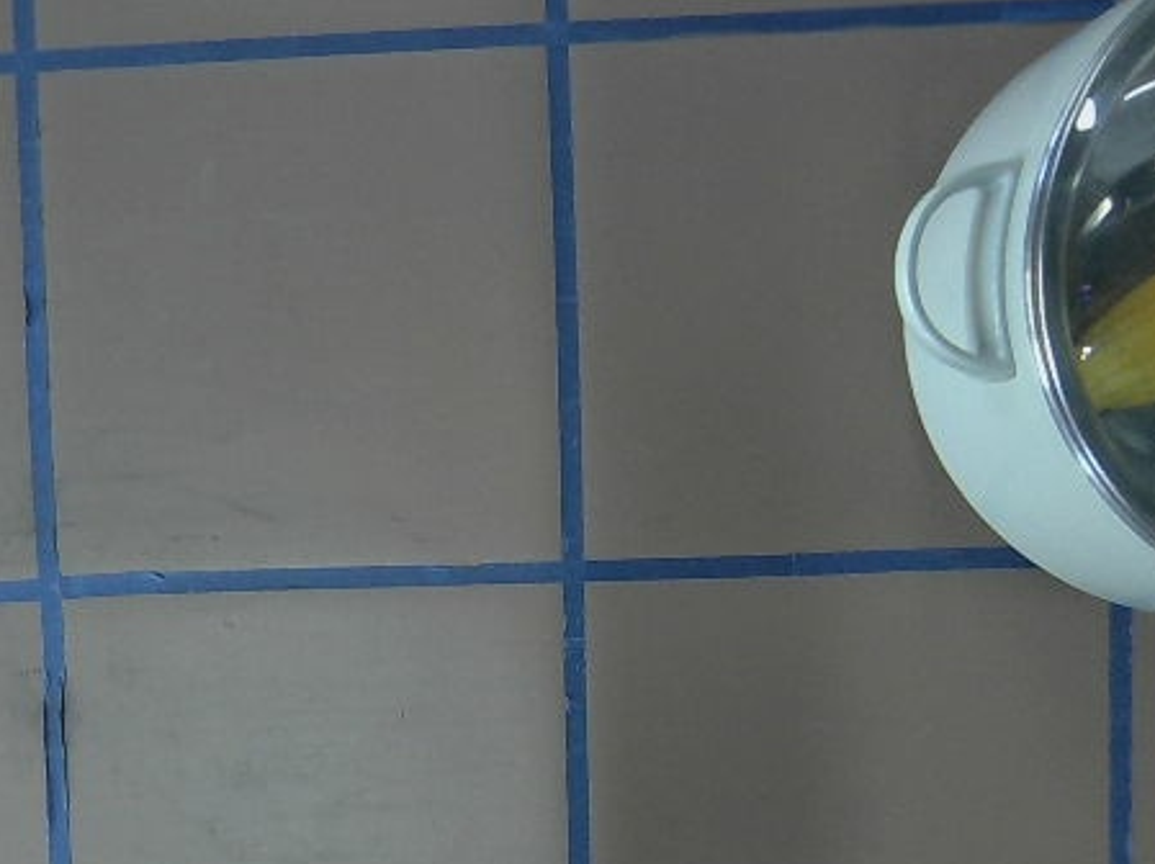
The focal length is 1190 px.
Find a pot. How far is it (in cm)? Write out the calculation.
Location: (999, 425)
Opposite edges: (1075, 34), (1075, 587)
Apparent size = 587 - 34 = 553 px
Real size ≈ 20.4 cm
Depth = focal length * real size / apparent size = 1190 * 20.4 / 553 = 43.9 cm
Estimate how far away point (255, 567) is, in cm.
53.9
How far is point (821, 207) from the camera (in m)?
0.52
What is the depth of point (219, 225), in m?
0.53
